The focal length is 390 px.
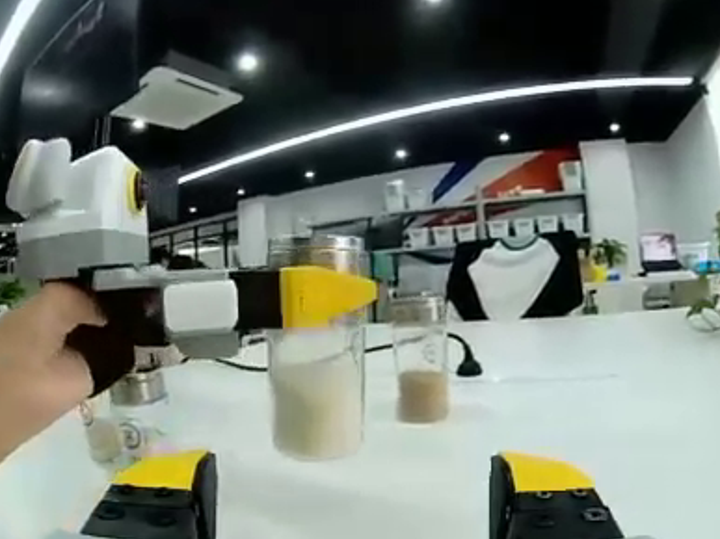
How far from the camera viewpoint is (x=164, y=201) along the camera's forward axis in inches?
75.52

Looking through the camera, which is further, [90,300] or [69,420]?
[69,420]

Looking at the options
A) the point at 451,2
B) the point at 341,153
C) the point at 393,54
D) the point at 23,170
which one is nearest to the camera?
the point at 23,170

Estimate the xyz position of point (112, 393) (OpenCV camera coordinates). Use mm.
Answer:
(-179, 89, 233)

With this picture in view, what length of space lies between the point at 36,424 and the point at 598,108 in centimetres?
545.3

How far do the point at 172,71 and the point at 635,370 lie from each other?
10.387 ft

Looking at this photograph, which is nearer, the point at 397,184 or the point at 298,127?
the point at 298,127

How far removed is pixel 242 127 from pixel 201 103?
1.272 metres

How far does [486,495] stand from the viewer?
0.702ft

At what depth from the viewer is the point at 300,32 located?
2746mm

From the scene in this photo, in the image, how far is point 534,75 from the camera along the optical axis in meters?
3.498

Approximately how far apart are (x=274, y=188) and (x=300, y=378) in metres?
5.944

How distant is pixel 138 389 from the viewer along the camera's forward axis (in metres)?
0.234

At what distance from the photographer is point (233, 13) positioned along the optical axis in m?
2.358

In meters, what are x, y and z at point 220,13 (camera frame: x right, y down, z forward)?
(-1.011, -1.899, 2.312)

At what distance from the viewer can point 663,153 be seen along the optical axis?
12.926 feet

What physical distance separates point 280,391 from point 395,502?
11.1cm

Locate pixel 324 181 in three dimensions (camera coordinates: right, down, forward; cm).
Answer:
(-52.5, -132.4, 575.4)

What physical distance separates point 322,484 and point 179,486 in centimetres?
19.9

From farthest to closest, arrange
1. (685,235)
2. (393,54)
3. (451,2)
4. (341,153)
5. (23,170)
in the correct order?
1. (341,153)
2. (685,235)
3. (393,54)
4. (451,2)
5. (23,170)

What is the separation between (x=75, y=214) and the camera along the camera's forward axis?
144 millimetres

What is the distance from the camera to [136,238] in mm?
182
